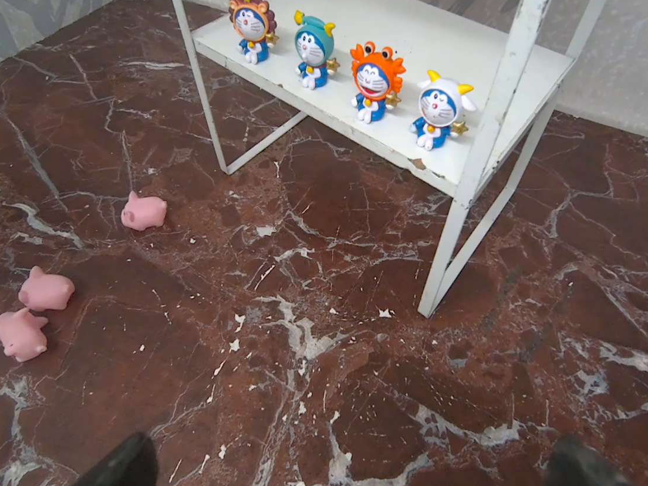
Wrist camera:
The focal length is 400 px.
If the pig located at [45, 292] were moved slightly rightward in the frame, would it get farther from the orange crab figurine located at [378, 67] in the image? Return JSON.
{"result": "no"}

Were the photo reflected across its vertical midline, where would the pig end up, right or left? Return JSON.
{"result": "right"}

